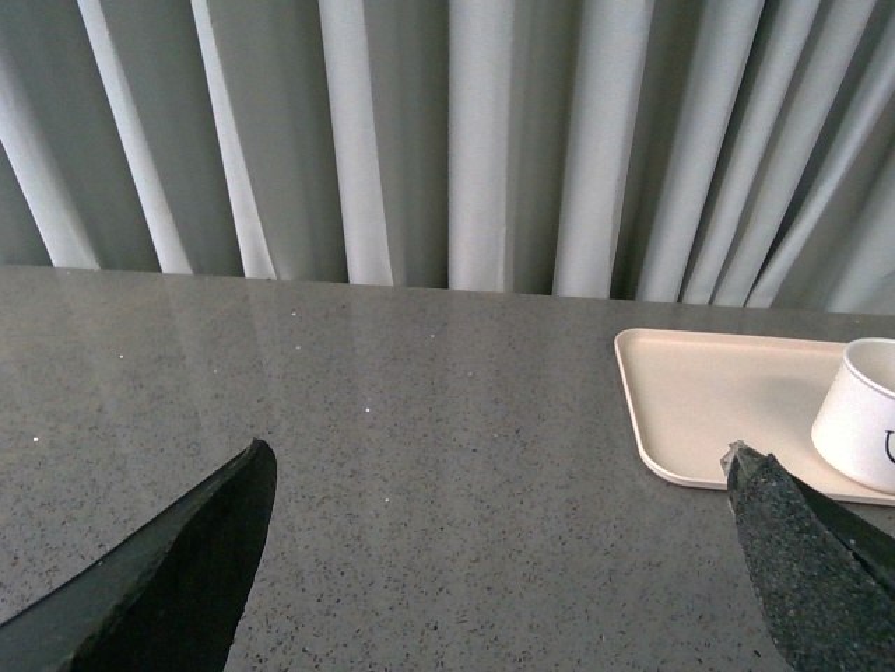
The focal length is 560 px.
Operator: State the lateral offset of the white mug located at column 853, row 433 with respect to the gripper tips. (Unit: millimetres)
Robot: Best guess: 284 mm to the right.
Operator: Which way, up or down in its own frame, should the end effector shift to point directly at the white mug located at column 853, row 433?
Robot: Go down.
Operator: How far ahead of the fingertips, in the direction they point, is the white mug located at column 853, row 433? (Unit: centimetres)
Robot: Still 23.4 cm.
